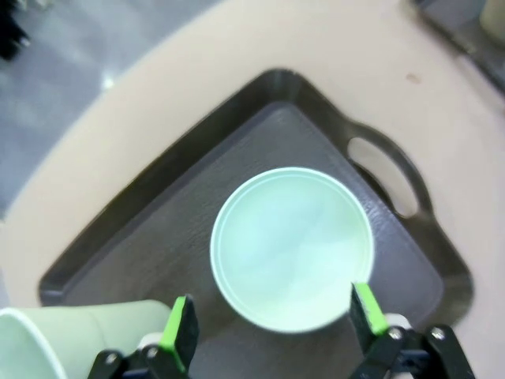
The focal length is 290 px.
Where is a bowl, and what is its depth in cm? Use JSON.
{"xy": [292, 249], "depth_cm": 23.0}
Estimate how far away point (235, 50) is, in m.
0.294
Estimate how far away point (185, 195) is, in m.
0.273
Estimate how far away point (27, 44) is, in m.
1.808
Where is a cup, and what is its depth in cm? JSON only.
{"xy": [46, 344], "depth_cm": 10.2}
